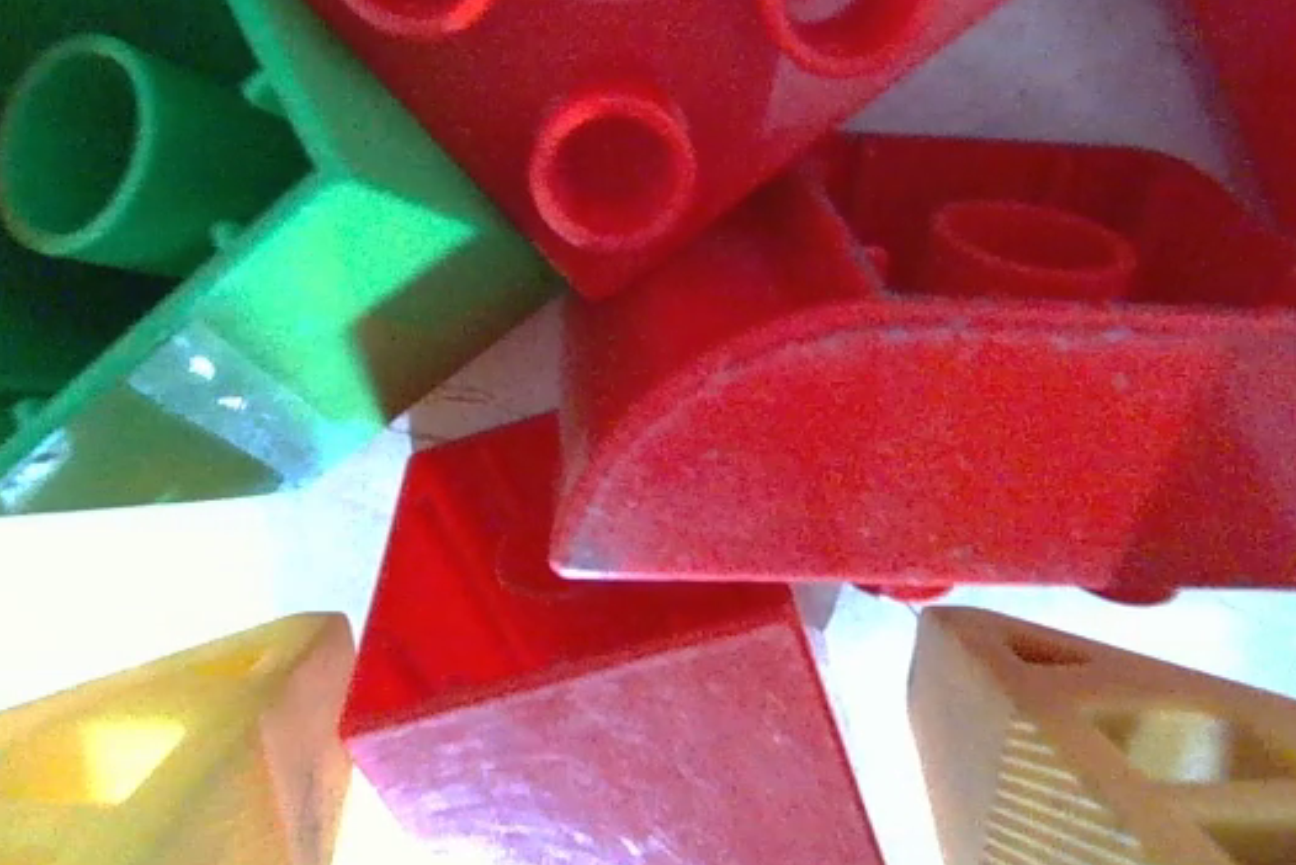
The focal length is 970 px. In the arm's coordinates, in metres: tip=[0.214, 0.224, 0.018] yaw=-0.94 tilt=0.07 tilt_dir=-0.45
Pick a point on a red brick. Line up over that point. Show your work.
Red brick: at (582, 678)
Going straight down, the gripper lands at: (632, 664)
Error right in the picture ≈ -0.005 m
Error up in the picture ≈ 0.021 m
Picture right, in the arm's axes = (cos(yaw), sin(yaw)) = (cos(-0.94), sin(-0.94)) = (0.590, -0.808)
Picture up, in the arm's axes = (-sin(yaw), cos(yaw)) = (0.808, 0.590)
Move = error right * picture right + error up * picture up = -0.005 * (0.590, -0.808) + 0.021 * (0.808, 0.590) = (0.014, 0.016) m
Goal = tip + move = (0.214, 0.224) + (0.014, 0.016) = (0.228, 0.240) m
Distance to move = sqrt(0.014^2 + 0.016^2) = 0.021 m
Lined up before the move (within 0.02 m)? 0.021 >= 0.02, so no
